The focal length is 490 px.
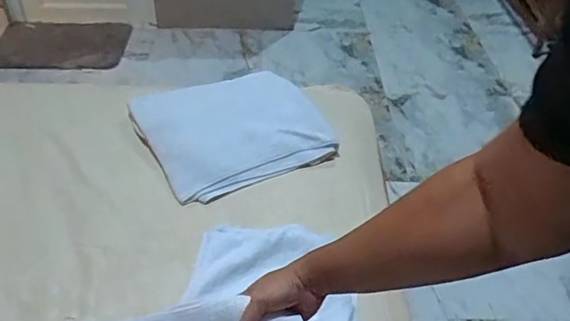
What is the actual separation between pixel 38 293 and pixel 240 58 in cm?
145.5

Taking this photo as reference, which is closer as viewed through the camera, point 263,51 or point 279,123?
point 279,123

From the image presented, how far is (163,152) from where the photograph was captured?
0.897m

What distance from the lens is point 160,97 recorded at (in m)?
0.973

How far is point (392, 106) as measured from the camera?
72.55 inches

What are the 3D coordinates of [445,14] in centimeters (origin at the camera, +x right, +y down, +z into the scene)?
(72.4, -66.0, 235.7)

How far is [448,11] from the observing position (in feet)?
7.777

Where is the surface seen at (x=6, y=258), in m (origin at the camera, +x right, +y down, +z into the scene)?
(-0.430, 0.151, 0.720)

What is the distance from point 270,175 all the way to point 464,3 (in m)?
1.908

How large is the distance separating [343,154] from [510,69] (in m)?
1.415

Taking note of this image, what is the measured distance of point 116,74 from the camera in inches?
75.39

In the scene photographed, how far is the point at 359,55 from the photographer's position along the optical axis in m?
2.106

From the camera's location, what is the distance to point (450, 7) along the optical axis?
2.388 meters

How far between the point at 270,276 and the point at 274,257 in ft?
0.546

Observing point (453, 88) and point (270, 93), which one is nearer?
point (270, 93)

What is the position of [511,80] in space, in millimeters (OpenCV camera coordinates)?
(875, -307, 2012)

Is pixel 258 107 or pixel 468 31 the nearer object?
pixel 258 107

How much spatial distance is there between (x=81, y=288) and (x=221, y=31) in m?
1.587

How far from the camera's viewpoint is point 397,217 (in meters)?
0.497

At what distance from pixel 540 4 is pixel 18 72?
2121 mm

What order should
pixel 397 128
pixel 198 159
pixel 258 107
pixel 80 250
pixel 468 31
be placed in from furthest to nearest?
pixel 468 31 > pixel 397 128 > pixel 258 107 > pixel 198 159 > pixel 80 250

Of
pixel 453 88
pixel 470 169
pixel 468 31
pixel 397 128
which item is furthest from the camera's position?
pixel 468 31

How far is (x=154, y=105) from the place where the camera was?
3.136ft
